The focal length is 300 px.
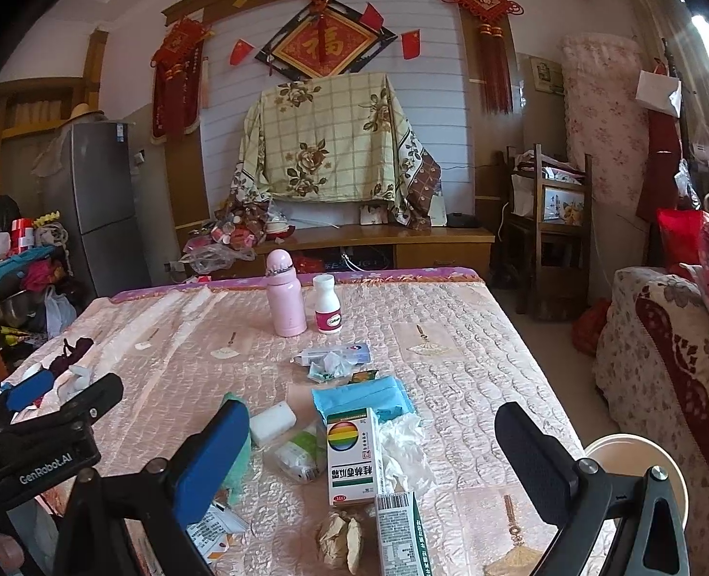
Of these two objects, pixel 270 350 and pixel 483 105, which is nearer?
pixel 270 350

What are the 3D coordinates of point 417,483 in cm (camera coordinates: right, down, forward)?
(6.3, 19.9, 25.2)

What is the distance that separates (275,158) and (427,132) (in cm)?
91.6

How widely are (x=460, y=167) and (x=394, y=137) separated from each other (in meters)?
0.469

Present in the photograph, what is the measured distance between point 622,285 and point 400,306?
2.486 feet

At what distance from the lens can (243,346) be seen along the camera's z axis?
1.824 feet

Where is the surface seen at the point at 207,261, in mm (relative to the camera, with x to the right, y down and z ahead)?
(-822, -159, 1508)

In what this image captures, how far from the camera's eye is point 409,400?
1.186 feet

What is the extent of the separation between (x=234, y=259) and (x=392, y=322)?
1.230 m

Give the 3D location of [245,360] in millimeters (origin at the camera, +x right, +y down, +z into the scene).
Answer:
(-202, 130, 508)

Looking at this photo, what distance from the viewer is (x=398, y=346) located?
515 mm

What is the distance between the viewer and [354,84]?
1.401m

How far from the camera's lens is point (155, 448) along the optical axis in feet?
1.004

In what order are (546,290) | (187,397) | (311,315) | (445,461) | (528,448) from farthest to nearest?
(546,290) > (311,315) > (187,397) > (445,461) > (528,448)

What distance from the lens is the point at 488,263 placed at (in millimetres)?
1522

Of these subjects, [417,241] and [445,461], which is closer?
[445,461]

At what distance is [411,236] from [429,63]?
3.750 ft

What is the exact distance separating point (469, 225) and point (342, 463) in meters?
1.685

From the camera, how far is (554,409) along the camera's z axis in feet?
1.038

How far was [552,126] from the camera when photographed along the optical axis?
140.8 cm

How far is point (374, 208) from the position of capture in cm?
177.1

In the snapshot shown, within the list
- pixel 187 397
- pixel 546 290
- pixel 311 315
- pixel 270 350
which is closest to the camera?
pixel 187 397

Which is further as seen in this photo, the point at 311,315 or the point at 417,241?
the point at 417,241
